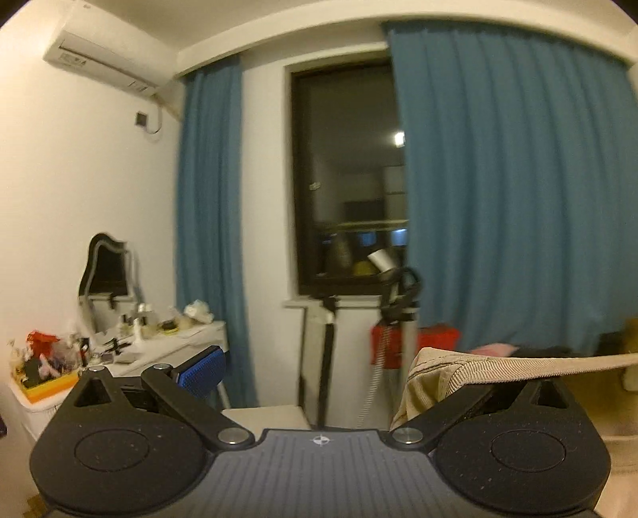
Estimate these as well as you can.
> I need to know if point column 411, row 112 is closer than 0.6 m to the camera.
No
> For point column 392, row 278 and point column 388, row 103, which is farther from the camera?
point column 388, row 103
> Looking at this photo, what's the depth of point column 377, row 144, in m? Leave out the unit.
1.61
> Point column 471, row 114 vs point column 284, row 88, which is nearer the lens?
point column 471, row 114
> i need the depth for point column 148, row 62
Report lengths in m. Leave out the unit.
1.23
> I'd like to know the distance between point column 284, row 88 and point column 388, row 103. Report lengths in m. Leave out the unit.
0.67
